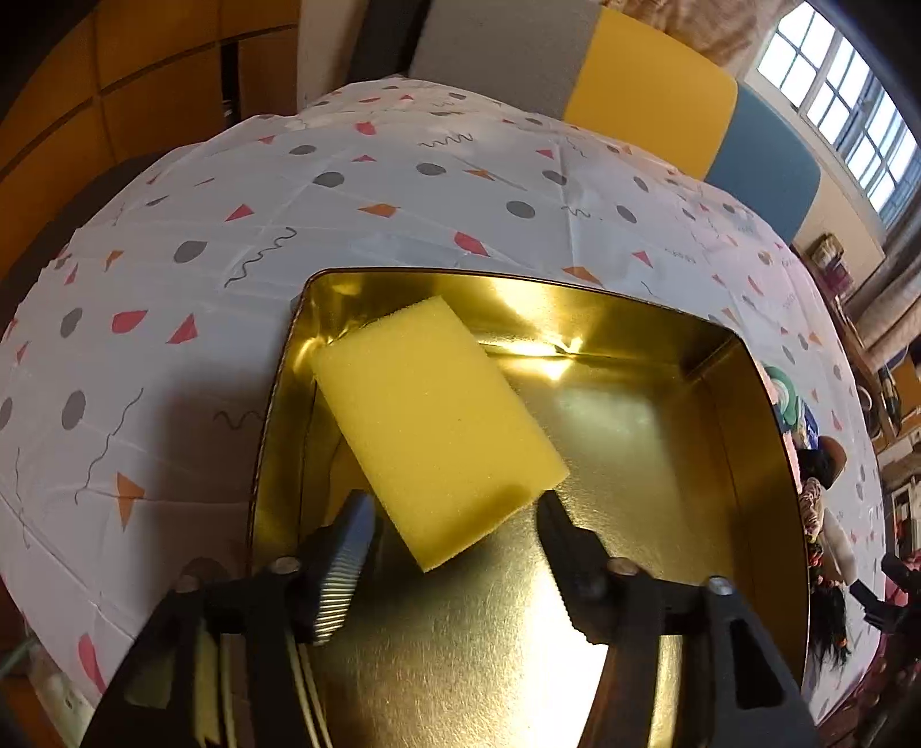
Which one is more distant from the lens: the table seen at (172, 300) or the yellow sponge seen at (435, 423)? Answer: I'd go with the table.
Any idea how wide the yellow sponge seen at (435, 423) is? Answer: Maybe 2.7 inches.
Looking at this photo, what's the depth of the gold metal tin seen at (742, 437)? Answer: The gold metal tin seen at (742, 437) sits about 7.2 inches away.
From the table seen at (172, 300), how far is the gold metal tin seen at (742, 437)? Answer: 15.9 inches
